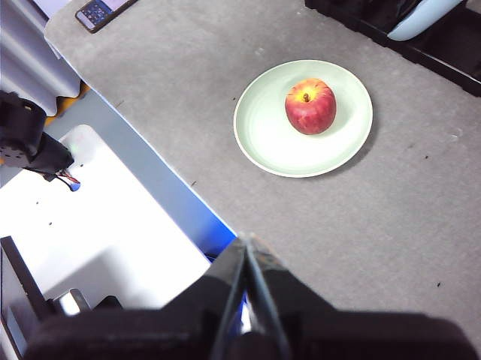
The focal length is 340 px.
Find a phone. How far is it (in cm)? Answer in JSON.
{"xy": [100, 11], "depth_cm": 69.6}
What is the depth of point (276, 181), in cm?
49.0
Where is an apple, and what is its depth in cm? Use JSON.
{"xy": [310, 105], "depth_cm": 44.7}
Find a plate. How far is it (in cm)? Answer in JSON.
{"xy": [263, 127], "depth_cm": 52.7}
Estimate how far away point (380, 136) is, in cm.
48.3
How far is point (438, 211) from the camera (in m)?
0.428
